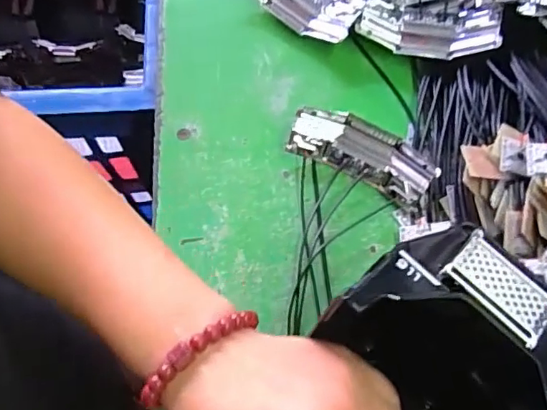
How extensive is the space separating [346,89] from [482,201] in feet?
0.436

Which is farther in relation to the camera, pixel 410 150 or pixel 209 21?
pixel 209 21

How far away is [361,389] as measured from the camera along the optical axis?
0.792ft

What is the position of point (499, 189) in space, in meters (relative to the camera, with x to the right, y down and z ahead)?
(0.139, -0.009, 0.334)

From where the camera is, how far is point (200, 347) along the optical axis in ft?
0.810

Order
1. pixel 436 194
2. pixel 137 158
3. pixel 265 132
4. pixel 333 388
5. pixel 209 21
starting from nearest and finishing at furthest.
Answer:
pixel 333 388 < pixel 436 194 < pixel 265 132 < pixel 209 21 < pixel 137 158

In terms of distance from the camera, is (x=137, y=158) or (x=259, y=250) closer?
(x=259, y=250)

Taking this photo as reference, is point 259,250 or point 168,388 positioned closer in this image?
point 168,388

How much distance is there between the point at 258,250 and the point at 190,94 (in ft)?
0.428

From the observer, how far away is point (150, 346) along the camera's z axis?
25.2 cm

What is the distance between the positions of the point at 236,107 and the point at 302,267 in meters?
0.131

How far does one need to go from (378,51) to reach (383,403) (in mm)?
261

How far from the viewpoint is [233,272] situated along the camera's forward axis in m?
0.350

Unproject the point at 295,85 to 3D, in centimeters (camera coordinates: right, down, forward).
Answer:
(1.6, -8.8, 40.6)

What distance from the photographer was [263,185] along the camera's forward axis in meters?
0.372

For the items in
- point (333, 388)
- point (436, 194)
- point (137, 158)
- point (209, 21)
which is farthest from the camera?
point (137, 158)

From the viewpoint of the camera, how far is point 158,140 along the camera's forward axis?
0.386m

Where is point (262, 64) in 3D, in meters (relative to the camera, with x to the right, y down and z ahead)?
(-0.009, -0.105, 0.411)

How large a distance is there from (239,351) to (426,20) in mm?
280

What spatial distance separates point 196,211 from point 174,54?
134mm

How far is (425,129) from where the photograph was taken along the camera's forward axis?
0.383 metres

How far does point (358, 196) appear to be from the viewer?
368 mm

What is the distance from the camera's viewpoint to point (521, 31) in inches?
14.44
